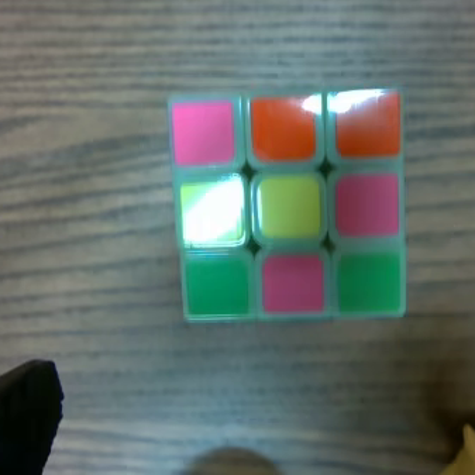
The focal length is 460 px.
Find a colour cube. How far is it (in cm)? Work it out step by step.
Pixel: (291, 176)
Edges: (175, 209), (403, 201)
Size in pixels = √((403 - 175)² + (209 - 201)²) = 228 px
Physical size ≈ 5.4 cm
Depth = focal length × physical size / size in pixels = 460 × 5.4 / 228 = 10.9 cm
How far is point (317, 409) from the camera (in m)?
0.176
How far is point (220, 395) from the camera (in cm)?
17.6
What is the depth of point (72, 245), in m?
0.171
